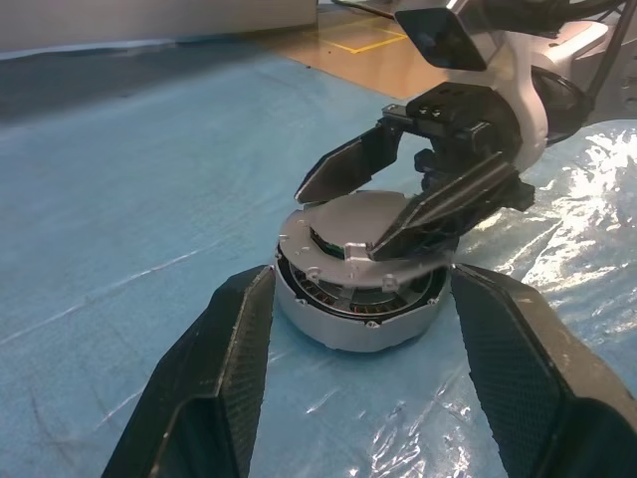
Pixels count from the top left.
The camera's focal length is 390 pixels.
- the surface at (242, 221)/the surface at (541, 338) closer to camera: The surface at (541, 338).
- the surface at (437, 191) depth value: 180 millimeters.
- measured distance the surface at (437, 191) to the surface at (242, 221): 148 millimeters.
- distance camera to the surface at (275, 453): 163 millimeters.
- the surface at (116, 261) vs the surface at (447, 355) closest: The surface at (447, 355).
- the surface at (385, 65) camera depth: 566 millimeters.
